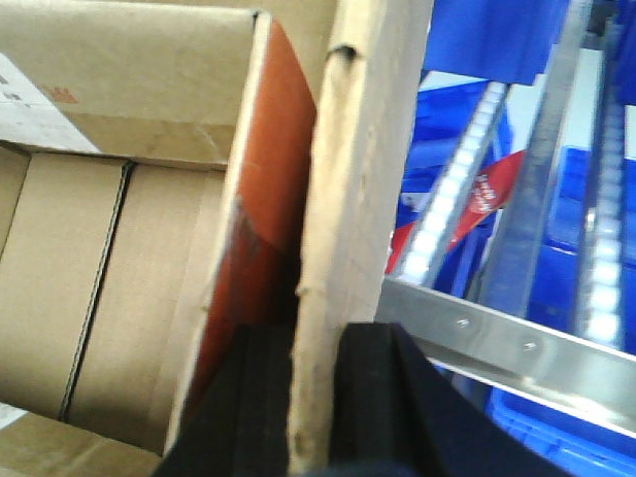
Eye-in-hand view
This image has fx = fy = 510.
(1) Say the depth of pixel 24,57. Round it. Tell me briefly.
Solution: Pixel 24,57 sits 17 cm from the camera.
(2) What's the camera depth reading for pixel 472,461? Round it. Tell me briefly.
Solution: From the lens, pixel 472,461 is about 6 cm away.
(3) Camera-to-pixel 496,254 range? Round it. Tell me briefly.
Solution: The distance between the lens and pixel 496,254 is 49 cm.
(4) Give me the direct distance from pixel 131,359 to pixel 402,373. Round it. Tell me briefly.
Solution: Pixel 402,373 lies at a distance from pixel 131,359 of about 22 cm.
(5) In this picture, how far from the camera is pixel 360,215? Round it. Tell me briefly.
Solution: Pixel 360,215 is at a depth of 12 cm.
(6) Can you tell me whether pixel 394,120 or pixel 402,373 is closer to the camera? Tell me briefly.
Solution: Of pixel 394,120 and pixel 402,373, the lower depth value goes to pixel 402,373.
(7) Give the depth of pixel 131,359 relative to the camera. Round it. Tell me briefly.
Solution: Pixel 131,359 is at a depth of 27 cm.
